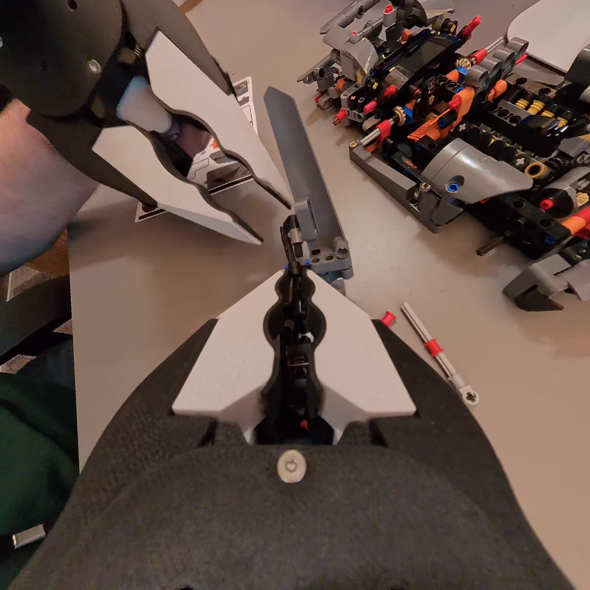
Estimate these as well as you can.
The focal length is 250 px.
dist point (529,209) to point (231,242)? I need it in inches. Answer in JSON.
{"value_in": 8.0}
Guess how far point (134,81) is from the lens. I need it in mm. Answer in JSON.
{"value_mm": 138}
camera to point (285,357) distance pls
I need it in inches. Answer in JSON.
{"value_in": 5.6}
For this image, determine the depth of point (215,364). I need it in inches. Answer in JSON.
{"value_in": 3.0}
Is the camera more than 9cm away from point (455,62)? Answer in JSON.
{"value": true}
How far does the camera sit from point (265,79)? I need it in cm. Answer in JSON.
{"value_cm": 28.3}
